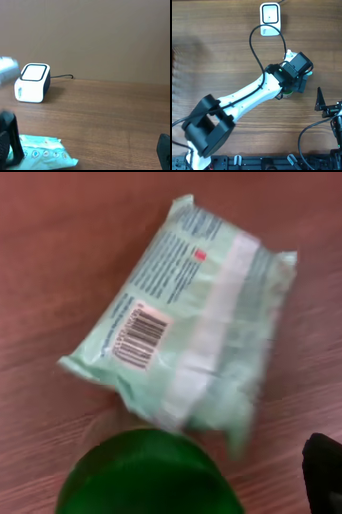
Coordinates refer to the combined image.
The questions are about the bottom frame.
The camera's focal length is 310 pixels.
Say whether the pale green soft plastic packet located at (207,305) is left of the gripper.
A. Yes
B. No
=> B
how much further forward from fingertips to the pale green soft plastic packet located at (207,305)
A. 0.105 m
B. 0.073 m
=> B
